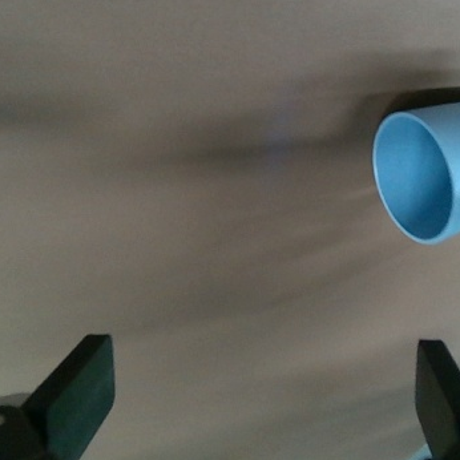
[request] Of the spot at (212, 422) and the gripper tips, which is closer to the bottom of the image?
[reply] The spot at (212, 422).
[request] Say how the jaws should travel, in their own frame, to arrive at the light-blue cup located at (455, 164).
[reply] 8.8 centimeters to the right, 5.8 centimeters up, 9.7 centimeters forward.
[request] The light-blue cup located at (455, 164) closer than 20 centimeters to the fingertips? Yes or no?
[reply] Yes.
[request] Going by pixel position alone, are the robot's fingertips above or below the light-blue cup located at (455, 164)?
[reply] Below.
